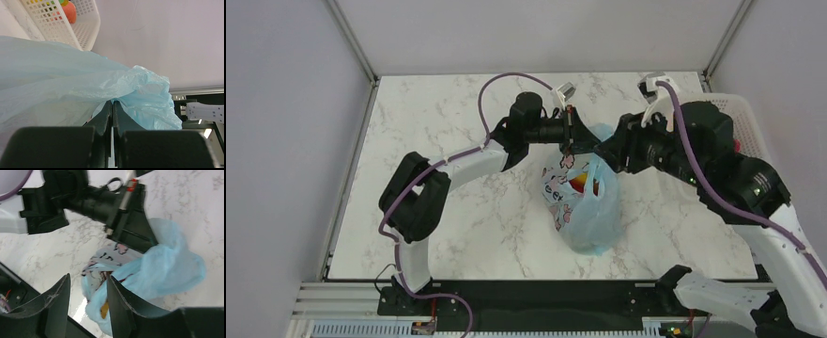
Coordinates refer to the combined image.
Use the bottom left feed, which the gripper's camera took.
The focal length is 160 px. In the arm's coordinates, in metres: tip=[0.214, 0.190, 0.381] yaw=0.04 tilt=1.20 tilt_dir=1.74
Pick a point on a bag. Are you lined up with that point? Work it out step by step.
Bag: pixel (161, 266)
Going straight down, the gripper lands at: (129, 299)
Offset right in the picture ≈ 0.072 m
Offset up in the picture ≈ 0.026 m
Picture right, in the arm's axes = (cos(yaw), sin(yaw)) = (cos(0.04), sin(0.04)) = (0.999, 0.040)
Picture up, in the arm's axes = (-sin(yaw), cos(yaw)) = (-0.040, 0.999)
Move = offset right · picture right + offset up · picture up = 0.072 · (0.999, 0.040) + 0.026 · (-0.040, 0.999) = (0.071, 0.029) m
Target = tip + move = (0.214, 0.190) + (0.071, 0.029) = (0.285, 0.219) m
Length of the move = √(0.071² + 0.029²) = 0.077 m
Lined up (within 0.02 m)? 0.077 ≥ 0.02, so no
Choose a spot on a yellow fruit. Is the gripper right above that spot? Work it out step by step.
Yellow fruit: pixel (104, 309)
Going straight down, the gripper lands at: (129, 299)
Offset right in the picture ≈ -0.015 m
Offset up in the picture ≈ -0.027 m
Picture right, in the arm's axes = (cos(yaw), sin(yaw)) = (cos(0.04), sin(0.04)) = (0.999, 0.040)
Picture up, in the arm's axes = (-sin(yaw), cos(yaw)) = (-0.040, 0.999)
Move = offset right · picture right + offset up · picture up = -0.015 · (0.999, 0.040) + (-0.027) · (-0.040, 0.999) = (-0.014, -0.028) m
Target = tip + move = (0.214, 0.190) + (-0.014, -0.028) = (0.200, 0.162) m
Length of the move = √((-0.014)² + (-0.028)²) = 0.031 m
Lined up (within 0.02 m)? 0.031 ≥ 0.02, so no
